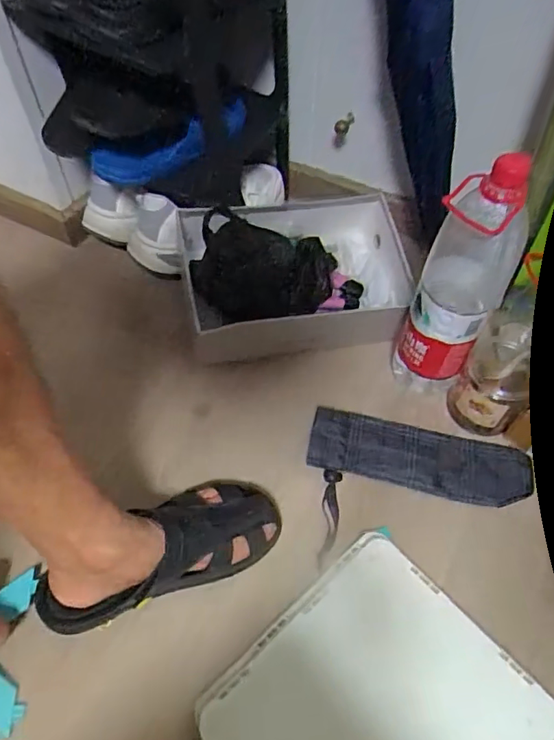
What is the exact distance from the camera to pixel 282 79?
28.04 inches

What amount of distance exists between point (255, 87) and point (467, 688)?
758mm

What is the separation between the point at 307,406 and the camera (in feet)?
2.168

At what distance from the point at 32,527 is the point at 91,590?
0.339ft

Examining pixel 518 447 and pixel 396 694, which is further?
pixel 518 447

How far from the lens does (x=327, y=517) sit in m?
0.603

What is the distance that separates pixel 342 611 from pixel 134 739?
0.222 metres

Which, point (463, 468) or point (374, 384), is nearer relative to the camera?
point (463, 468)

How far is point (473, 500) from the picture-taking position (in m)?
0.593

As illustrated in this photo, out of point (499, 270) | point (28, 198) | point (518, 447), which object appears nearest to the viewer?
point (499, 270)

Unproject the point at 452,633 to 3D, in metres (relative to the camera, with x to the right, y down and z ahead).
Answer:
(0.173, 0.260, 0.522)

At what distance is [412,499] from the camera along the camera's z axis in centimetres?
59.8

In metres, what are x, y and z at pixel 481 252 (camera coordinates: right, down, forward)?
(0.220, -0.127, 0.568)

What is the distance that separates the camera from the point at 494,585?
0.540m

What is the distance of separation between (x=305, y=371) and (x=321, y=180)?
1.165 ft

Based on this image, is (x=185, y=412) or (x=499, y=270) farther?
(x=185, y=412)

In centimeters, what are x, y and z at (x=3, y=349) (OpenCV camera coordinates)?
(-17.8, -1.3, 34.4)

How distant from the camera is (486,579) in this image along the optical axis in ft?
1.785

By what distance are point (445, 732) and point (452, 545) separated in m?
0.169

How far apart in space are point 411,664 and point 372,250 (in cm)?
49.9

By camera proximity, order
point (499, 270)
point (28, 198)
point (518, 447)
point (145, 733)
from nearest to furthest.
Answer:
point (145, 733) < point (499, 270) < point (518, 447) < point (28, 198)

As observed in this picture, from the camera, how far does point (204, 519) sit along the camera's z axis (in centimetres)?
54.9

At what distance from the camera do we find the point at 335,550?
57.9 centimetres
